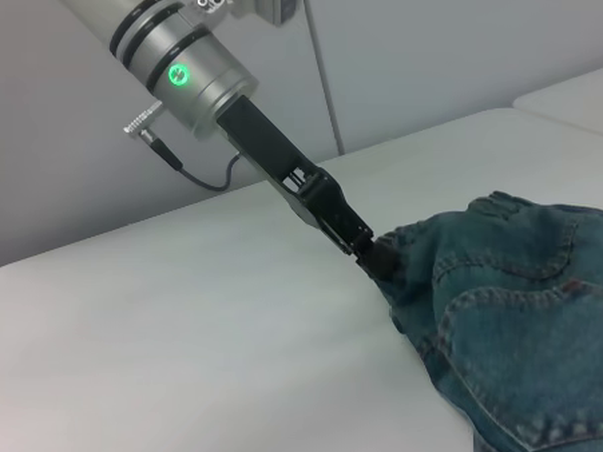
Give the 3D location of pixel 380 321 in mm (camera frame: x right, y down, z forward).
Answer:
(57, 69, 582)

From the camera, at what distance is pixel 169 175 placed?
920mm

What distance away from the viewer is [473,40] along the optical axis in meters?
0.95

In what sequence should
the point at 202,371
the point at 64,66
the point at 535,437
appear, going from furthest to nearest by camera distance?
the point at 64,66, the point at 202,371, the point at 535,437

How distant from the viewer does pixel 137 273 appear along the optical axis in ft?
2.57

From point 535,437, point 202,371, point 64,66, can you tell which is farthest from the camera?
point 64,66

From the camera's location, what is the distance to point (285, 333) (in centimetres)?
60.0

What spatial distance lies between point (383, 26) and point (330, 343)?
46.7 centimetres

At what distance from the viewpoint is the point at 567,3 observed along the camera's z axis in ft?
3.18

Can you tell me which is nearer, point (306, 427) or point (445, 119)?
point (306, 427)

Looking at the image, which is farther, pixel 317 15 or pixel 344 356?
pixel 317 15

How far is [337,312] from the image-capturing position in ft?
2.00

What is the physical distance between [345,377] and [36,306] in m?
0.37

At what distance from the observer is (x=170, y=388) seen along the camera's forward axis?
1.867 feet

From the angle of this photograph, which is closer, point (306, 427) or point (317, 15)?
point (306, 427)

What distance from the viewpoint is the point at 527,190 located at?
0.73m

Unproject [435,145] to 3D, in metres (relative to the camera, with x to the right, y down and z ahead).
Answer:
(0.154, -0.093, 0.926)

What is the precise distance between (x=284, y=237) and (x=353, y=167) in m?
0.18

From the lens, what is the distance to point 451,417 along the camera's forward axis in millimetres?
463

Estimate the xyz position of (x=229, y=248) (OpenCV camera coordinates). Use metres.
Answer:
(-0.070, 0.021, 0.786)

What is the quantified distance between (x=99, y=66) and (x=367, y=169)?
30.8 cm

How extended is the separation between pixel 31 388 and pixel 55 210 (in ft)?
1.06

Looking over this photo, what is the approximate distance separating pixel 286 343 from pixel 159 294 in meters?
0.18
